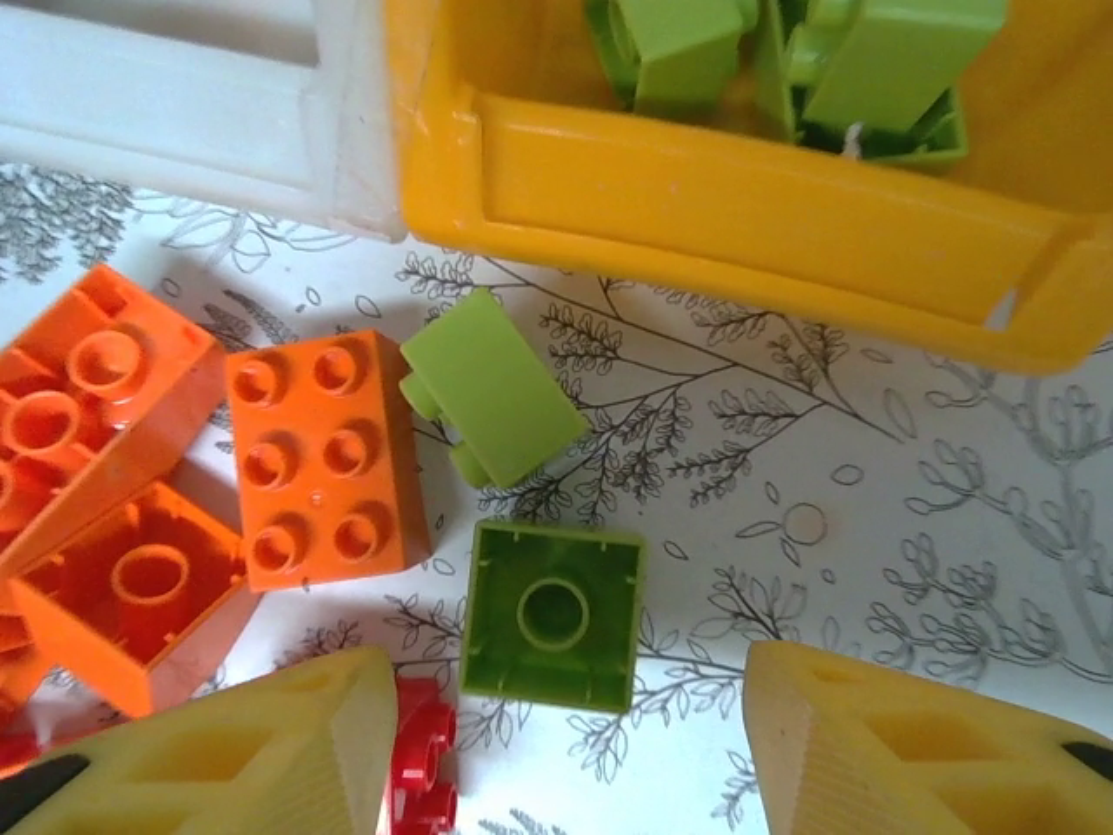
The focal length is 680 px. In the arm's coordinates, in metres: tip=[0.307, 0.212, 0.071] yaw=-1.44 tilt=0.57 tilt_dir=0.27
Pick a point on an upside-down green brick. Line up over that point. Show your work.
Upside-down green brick: pixel (552, 613)
Where the gripper would land: (583, 629)
Error right in the image ≈ -0.007 m
Error up in the image ≈ 0.003 m
Image right, in the arm's axes = (cos(yaw), sin(yaw)) = (cos(-1.44), sin(-1.44)) = (0.130, -0.991)
Image up, in the arm's axes = (-sin(yaw), cos(yaw)) = (0.991, 0.130)
Move = error right × image right + error up × image up = -0.007 × (0.130, -0.991) + 0.003 × (0.991, 0.130) = (0.002, 0.007) m
New position = tip + move = (0.307, 0.212) + (0.002, 0.007) = (0.309, 0.219) m
Distance to move = √(0.002² + 0.007²) = 0.007 m
Lined up before the move (within 0.02 m)? 0.007 < 0.02, so yes
